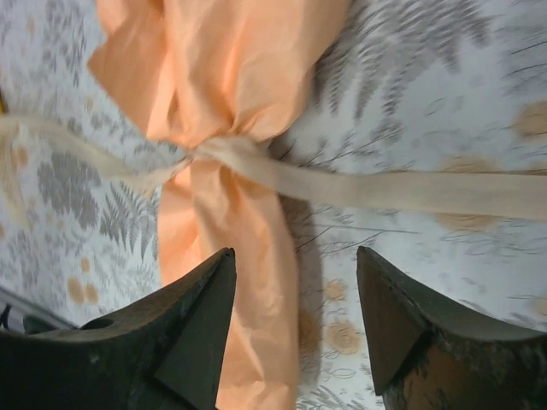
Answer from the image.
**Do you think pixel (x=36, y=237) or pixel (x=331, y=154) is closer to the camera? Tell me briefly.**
The closer one is pixel (x=331, y=154).

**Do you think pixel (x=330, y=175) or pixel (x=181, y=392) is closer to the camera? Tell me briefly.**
The closer one is pixel (x=181, y=392).

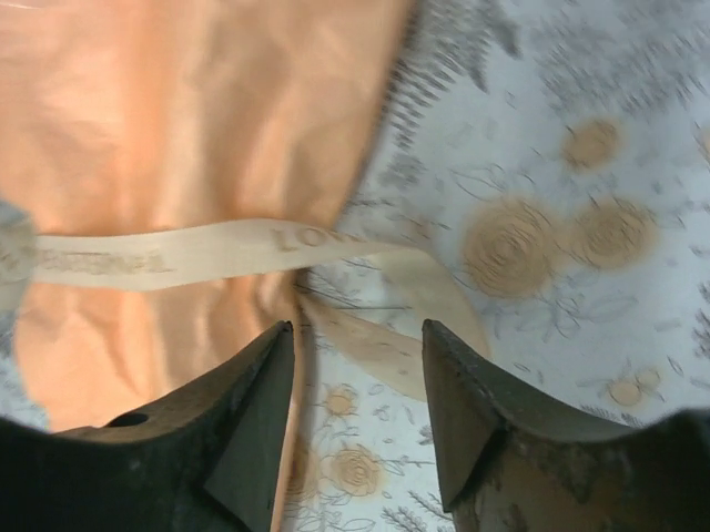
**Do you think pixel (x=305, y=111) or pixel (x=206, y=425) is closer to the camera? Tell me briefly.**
The closer one is pixel (x=206, y=425).

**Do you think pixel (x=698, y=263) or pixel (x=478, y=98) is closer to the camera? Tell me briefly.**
The closer one is pixel (x=698, y=263).

